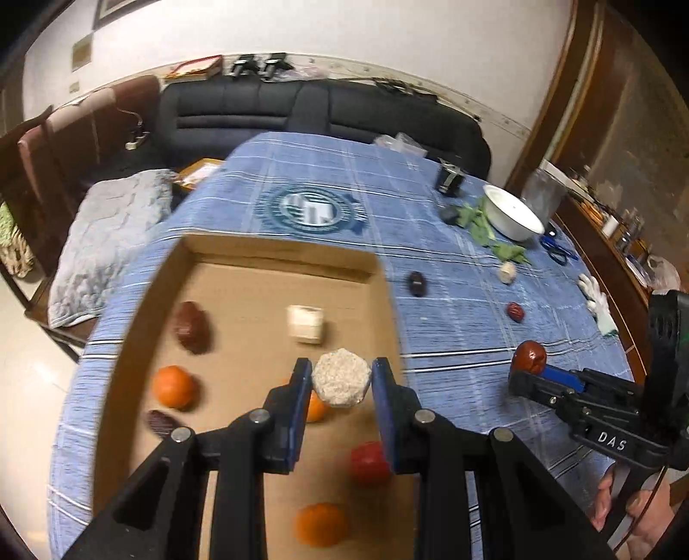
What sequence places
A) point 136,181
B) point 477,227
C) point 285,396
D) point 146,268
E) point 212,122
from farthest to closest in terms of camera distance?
point 212,122
point 136,181
point 477,227
point 146,268
point 285,396

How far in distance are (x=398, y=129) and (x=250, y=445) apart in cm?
132.4

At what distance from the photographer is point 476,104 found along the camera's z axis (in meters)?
1.048

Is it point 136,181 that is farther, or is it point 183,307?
point 136,181

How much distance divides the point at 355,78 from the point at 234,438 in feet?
4.880

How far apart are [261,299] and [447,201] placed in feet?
1.300

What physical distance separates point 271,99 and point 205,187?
96.4 cm

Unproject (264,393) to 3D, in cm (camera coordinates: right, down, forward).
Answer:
(-5.6, 7.1, 18.1)

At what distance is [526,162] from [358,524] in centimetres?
159.8

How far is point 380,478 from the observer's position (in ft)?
0.460

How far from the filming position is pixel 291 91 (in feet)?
3.046

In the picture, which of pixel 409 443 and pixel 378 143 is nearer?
pixel 409 443

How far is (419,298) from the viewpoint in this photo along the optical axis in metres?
0.279

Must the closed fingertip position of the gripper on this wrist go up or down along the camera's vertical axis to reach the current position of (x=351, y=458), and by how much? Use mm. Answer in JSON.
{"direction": "down", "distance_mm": 70}

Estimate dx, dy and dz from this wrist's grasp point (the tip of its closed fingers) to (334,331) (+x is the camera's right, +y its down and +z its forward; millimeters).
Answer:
(-5, -5, 100)

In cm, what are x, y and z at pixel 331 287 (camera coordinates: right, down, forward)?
(-0.8, -1.0, 26.2)

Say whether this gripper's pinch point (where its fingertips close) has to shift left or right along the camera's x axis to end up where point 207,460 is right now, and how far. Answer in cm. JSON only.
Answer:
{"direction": "left", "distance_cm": 4.0}

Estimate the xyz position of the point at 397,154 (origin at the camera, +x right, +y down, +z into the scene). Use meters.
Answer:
(0.138, -0.345, 0.565)

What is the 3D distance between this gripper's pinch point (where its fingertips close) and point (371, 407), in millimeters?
83

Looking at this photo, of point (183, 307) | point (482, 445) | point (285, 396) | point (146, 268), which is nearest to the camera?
point (482, 445)

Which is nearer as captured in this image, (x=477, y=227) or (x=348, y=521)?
(x=348, y=521)

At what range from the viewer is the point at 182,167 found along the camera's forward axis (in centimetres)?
104.0

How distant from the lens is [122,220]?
19.44 inches

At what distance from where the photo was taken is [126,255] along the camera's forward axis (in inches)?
17.56

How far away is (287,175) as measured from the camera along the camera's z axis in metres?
0.398

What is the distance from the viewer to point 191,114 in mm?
933

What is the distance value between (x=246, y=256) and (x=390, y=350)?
0.160 m
